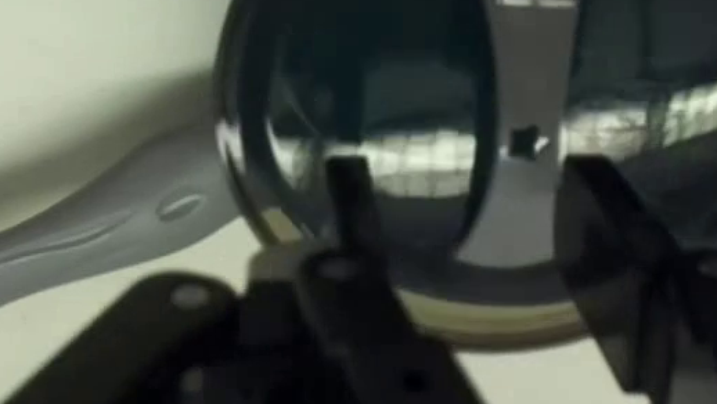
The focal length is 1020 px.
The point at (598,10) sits 183 millimeters from the camera.
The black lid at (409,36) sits 185 millimeters from the camera.
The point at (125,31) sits 226 millimeters from the camera.
